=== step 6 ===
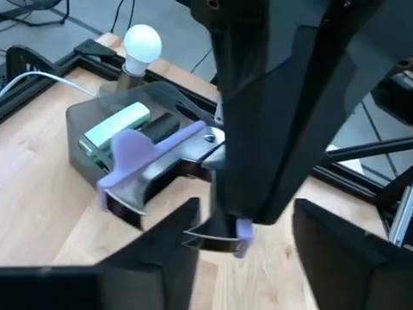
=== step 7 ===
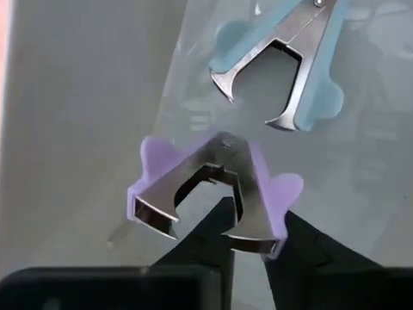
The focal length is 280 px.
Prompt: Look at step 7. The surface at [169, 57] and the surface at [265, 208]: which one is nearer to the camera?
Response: The surface at [265, 208].

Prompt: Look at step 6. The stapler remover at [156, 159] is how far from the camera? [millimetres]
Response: 89 mm.

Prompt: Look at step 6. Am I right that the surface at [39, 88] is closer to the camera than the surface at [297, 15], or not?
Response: No.

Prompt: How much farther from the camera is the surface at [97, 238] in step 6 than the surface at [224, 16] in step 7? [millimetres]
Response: 220 mm.

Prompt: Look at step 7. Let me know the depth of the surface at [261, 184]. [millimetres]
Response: 92 mm.

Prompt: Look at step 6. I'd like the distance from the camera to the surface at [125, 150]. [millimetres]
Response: 83 mm.

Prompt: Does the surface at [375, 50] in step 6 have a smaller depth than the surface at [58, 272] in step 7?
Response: No.

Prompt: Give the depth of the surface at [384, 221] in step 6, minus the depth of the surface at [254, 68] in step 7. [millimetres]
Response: 493 mm.

